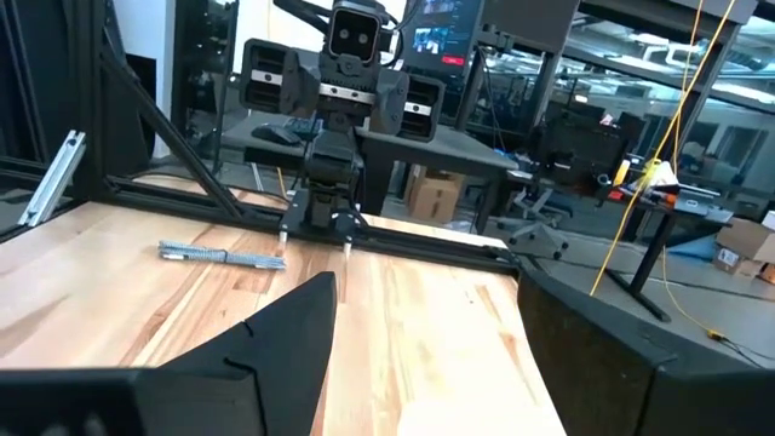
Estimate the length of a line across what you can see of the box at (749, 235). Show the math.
Actual span ≈ 33.4 cm
Edge pixels: (743, 256), (754, 222)
Span in the image = √((754 − 743)² + (256 − 222)²) = 36 px
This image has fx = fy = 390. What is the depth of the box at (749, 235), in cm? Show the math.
Distance from the camera = focal length × actual span / span in the image = 390 × 33.4 / 36 = 361.8 cm
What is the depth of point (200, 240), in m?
0.571
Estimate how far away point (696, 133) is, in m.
3.727
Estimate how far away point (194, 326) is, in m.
0.407
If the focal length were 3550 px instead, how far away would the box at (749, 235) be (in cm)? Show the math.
Distance from the camera = focal length × actual span / span in the image = 3550 × 33.4 / 36 = 3293.6 cm
